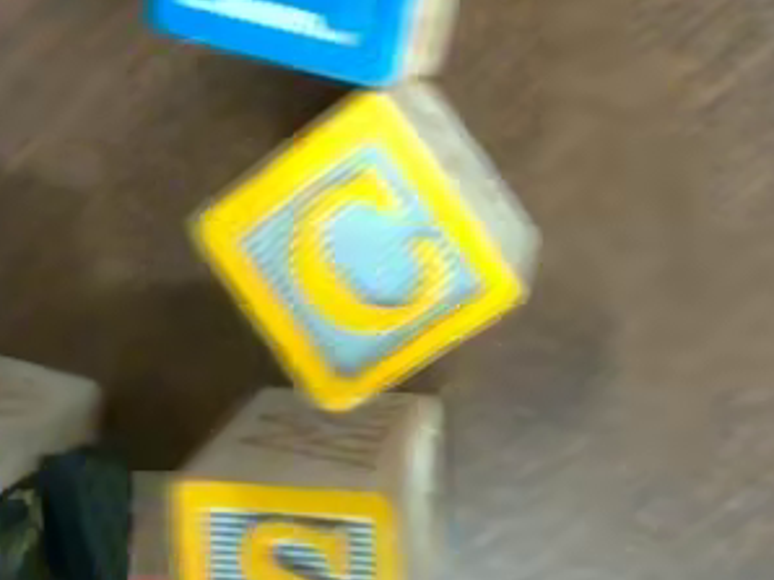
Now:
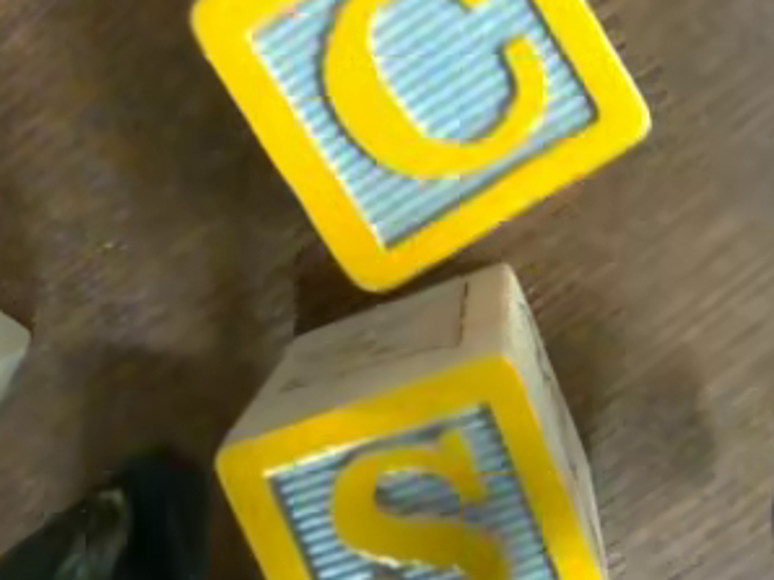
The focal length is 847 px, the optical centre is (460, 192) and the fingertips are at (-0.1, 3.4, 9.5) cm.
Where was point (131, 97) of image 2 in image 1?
[172, 245]
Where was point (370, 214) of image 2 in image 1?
[325, 361]
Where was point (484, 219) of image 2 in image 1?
[405, 364]
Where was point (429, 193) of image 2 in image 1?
[367, 346]
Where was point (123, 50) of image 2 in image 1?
[165, 209]
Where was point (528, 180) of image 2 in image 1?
[436, 336]
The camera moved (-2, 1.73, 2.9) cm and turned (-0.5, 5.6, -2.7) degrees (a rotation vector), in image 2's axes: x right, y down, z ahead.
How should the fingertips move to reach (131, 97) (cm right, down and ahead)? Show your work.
Match in image 1: (172, 245)
Lens distortion: small
Without the rotation = (172, 245) rotated by (0.5, -5.6, 2.7) degrees = (74, 223)
Disparity in y = 223 - 97 = 126 px
Pixels from centre = 223 - 192 = 31 px
Depth = (focal length * move down - pixels from centre * move ahead) / disparity = (847 * 1.73 - 31 * 2.9) / 126 = (1465.31 - 89.9) / 126 = 1375.41 / 126 = 10.9 cm
Right of the camera = (x - centre x) * depth / focal length = (131 - 460) * 10.9 / 847 = -4.2 cm
Down from the camera = (y - centre y) * depth / focal length = (97 - 192) * 10.9 / 847 = -1.2 cm
Offset = (right, down, depth) - fingertips = (-4.2, -1.2, 10.9) - (-0.1, 3.4, 9.5) = (-4.1, -4.6, 1.4) cm
Between the fingers? no
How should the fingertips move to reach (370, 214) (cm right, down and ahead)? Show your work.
Match in image 1: (325, 361)
Lens distortion: small
Without the rotation = (325, 361) rotated by (0.5, -5.6, 2.7) degrees = (231, 348)
Disparity in x = 231 - 370 = -139 px
Pixels from centre = 231 - 460 = -229 px
Depth = (focal length * move right - pixels from centre * move ahead) / disparity = (847 * (-2) - (-229) * 2.9) / (-139) = (-1694 - (-664.1)) / (-139) = -1029.9 / (-139) = 7.4 cm
Right of the camera = (x - centre x) * depth / focal length = (370 - 460) * 7.4 / 847 = -0.8 cm
Down from the camera = (y - centre y) * depth / focal length = (214 - 192) * 7.4 / 847 = 0.2 cm
Offset = (right, down, depth) - fingertips = (-0.8, 0.2, 7.4) - (-0.1, 3.4, 9.5) = (-0.7, -3.2, -2.1) cm
Between the fingers? no
